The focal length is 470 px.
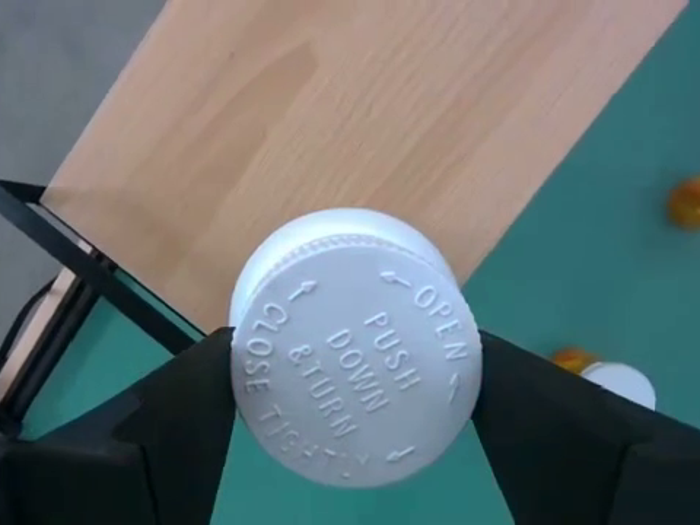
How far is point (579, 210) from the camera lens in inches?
14.36

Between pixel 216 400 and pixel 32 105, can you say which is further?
pixel 32 105

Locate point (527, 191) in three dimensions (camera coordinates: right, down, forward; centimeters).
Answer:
(8.0, -3.2, 22.2)

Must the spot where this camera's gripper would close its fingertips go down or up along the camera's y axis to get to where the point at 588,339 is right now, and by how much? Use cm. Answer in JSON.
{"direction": "down", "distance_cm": 3.7}

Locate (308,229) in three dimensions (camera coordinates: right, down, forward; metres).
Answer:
(-0.009, -0.007, 0.099)

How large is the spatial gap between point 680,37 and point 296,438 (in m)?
0.409

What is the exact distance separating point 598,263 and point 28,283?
143.2 cm

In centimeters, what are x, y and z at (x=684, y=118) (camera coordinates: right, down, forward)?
(23.8, -10.3, 35.9)

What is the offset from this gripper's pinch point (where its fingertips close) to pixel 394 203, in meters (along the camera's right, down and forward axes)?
(0.020, -0.048, 0.115)

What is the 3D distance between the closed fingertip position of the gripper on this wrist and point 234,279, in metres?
0.134

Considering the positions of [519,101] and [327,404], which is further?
[519,101]

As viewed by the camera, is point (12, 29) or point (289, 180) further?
point (12, 29)

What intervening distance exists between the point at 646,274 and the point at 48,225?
0.389 meters

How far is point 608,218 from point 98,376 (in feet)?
1.407

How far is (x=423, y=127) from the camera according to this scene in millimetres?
222

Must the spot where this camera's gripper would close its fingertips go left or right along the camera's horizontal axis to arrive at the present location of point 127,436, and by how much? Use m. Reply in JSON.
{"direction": "left", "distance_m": 0.028}

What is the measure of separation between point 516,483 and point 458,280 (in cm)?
14.6

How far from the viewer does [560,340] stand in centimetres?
36.9

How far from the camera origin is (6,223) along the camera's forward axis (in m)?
1.268

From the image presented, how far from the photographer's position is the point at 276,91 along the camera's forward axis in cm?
22.4

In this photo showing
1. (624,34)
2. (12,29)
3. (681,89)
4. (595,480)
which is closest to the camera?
(595,480)

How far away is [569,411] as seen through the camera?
0.070m

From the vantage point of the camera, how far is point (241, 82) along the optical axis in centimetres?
22.5

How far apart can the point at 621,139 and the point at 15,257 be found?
1.477 meters

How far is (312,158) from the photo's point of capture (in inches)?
8.87

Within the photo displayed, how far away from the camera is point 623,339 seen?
367mm

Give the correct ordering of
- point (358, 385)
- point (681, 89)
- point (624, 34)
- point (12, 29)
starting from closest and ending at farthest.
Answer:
point (358, 385) → point (624, 34) → point (681, 89) → point (12, 29)
